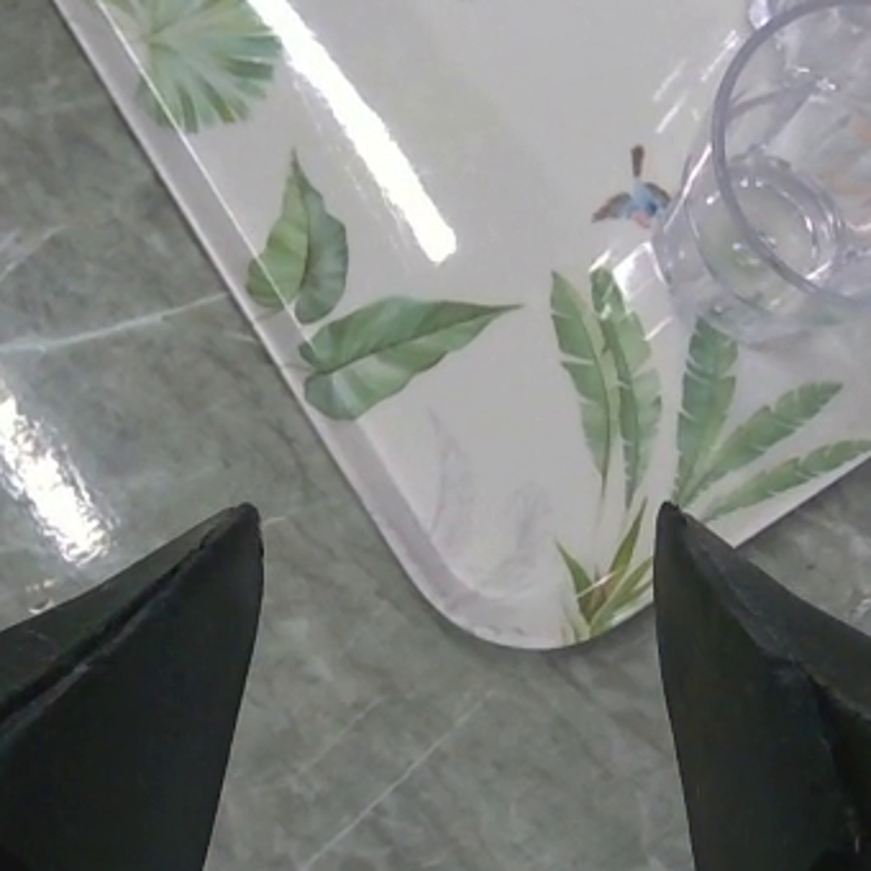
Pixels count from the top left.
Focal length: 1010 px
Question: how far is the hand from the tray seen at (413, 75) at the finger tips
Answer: 23.0 cm

